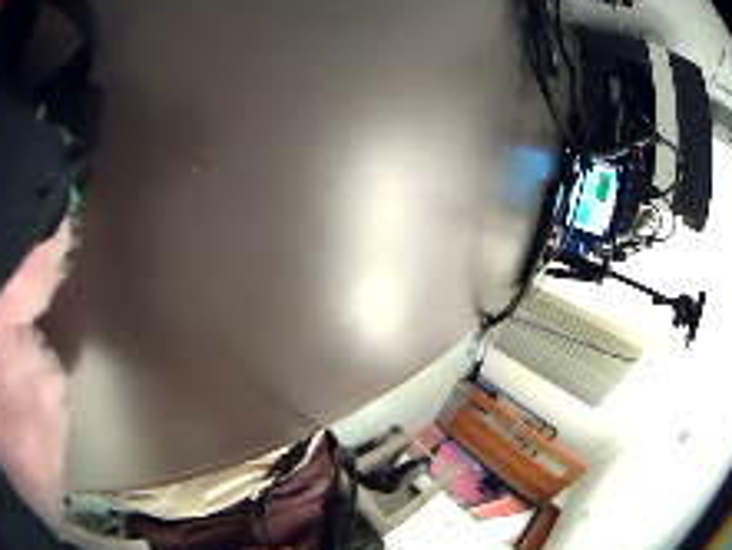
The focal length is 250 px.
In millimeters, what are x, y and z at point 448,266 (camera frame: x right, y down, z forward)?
(50, -4, 149)

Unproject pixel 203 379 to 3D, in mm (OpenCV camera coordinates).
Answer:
(-57, 40, 77)

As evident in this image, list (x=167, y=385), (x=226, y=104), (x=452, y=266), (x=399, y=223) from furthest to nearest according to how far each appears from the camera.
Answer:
(x=452, y=266)
(x=399, y=223)
(x=167, y=385)
(x=226, y=104)

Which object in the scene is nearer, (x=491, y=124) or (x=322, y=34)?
(x=322, y=34)

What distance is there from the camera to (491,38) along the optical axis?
95mm

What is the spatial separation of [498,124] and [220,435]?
0.225 m

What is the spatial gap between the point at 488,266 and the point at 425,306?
0.081 metres

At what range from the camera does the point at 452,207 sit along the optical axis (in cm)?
12.6

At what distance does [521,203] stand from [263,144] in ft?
0.718

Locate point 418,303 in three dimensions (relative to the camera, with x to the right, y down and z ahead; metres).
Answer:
(0.030, 0.016, 0.144)

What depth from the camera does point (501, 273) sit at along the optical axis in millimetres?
229

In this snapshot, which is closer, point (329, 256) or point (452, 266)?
point (329, 256)

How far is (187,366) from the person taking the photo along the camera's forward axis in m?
0.070

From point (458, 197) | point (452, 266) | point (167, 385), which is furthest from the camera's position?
point (452, 266)

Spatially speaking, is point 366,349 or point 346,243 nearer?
point 346,243

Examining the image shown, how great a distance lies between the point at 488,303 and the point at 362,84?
22.9cm

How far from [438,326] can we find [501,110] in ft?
0.488

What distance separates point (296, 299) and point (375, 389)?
0.344ft

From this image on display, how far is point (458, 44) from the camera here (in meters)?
0.083

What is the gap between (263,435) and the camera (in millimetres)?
113

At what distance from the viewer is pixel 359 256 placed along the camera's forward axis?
98 mm

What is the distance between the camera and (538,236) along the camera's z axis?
0.290 m

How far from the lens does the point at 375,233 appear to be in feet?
0.323
